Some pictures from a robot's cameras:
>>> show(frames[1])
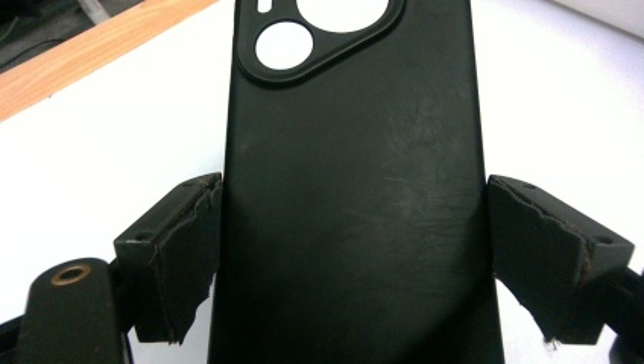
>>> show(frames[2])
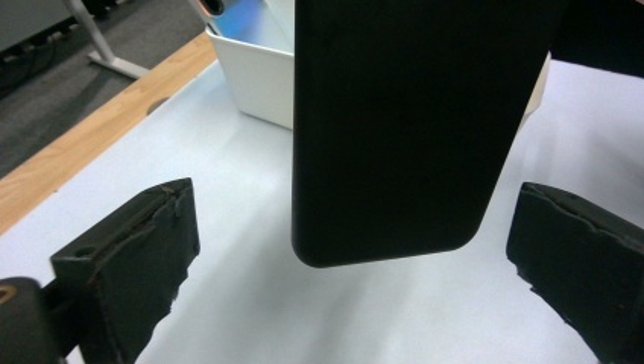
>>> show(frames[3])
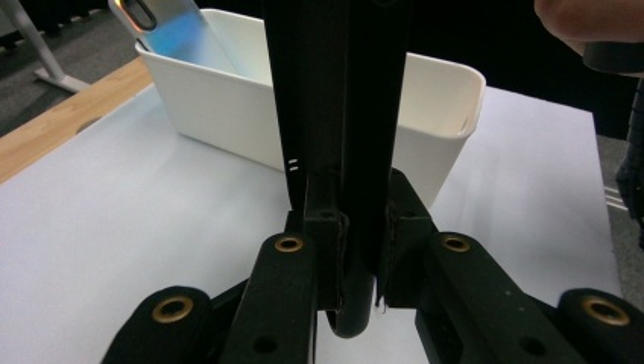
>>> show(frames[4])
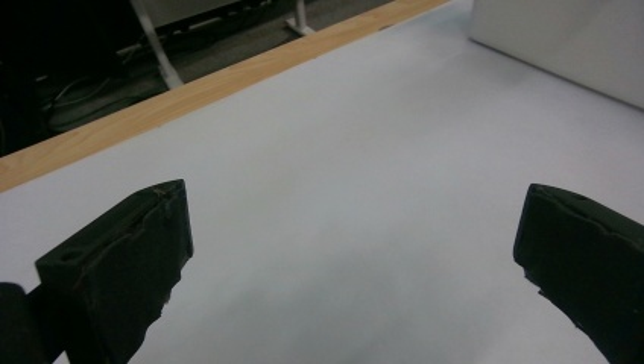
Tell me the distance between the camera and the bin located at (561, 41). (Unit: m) 0.322
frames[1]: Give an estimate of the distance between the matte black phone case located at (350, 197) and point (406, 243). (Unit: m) 0.018
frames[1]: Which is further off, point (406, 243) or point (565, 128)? point (565, 128)
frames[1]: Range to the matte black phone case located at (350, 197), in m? 0.084
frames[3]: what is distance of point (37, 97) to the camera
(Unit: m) 1.458
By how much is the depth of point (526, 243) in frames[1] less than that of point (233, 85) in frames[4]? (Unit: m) 0.346
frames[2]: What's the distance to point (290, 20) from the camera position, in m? 0.347
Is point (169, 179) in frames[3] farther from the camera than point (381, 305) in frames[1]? Yep.
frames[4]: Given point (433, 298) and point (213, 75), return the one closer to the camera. point (433, 298)
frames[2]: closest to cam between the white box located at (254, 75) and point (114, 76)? white box located at (254, 75)
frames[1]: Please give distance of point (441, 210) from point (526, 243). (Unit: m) 0.020
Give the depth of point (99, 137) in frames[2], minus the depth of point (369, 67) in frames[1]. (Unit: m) 0.296
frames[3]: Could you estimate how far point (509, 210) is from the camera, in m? 0.290
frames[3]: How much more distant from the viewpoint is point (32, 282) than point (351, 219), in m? 0.151
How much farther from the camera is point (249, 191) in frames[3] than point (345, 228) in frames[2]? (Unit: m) 0.187
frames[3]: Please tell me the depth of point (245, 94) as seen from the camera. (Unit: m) 0.251
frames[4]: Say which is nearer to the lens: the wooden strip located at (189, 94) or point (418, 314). point (418, 314)
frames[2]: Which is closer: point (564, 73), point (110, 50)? point (564, 73)
